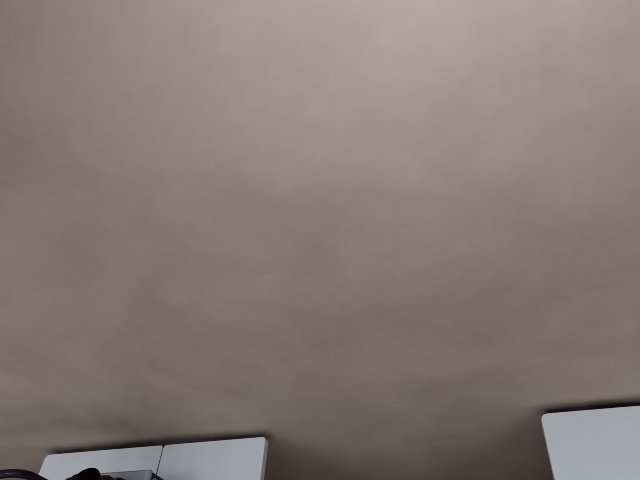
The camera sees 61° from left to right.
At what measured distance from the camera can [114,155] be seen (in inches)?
40.46

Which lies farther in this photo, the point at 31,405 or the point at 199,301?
the point at 31,405

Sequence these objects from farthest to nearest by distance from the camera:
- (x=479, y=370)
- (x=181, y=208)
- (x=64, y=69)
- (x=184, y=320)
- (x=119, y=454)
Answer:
(x=119, y=454)
(x=479, y=370)
(x=184, y=320)
(x=181, y=208)
(x=64, y=69)

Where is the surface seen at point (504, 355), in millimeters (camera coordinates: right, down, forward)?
(500, 313, 1475)

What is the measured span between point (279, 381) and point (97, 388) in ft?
2.007

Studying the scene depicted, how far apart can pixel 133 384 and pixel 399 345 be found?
869 mm

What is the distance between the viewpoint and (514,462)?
202.9 cm

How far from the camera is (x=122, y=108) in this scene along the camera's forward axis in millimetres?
947

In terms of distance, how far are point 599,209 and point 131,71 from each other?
35.19 inches

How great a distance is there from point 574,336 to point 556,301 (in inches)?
6.75

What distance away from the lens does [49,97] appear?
93.9 centimetres

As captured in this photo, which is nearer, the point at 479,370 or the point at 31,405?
the point at 479,370

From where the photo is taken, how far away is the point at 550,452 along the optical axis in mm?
1594

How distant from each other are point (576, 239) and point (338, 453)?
1324 mm

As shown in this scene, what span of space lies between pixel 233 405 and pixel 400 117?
4.052 feet

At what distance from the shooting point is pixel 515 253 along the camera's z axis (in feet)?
3.827

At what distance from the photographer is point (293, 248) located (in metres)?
1.197

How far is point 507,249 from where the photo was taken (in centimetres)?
115.9

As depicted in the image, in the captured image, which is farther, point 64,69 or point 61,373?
point 61,373

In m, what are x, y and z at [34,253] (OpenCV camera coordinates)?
(-0.662, 0.031, 1.264)

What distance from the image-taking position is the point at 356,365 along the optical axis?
1.562 metres

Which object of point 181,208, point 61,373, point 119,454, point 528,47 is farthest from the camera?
point 119,454

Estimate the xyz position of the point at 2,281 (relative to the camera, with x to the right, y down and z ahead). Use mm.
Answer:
(-789, 103, 1355)
